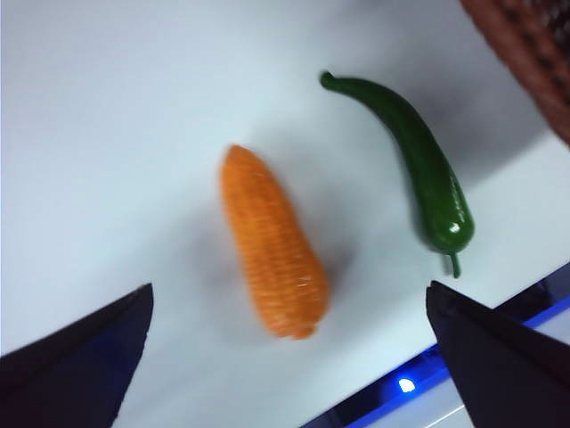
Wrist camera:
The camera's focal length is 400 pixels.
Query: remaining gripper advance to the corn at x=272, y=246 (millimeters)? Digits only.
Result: 118
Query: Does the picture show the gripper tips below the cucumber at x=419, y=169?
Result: yes
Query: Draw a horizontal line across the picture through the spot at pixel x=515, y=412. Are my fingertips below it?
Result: no
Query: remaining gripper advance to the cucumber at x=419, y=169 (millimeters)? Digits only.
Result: 154
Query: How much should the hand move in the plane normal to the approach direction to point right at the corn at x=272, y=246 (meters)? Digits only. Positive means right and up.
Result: [-0.012, -0.037]
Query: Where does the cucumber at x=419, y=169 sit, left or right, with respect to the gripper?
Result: right
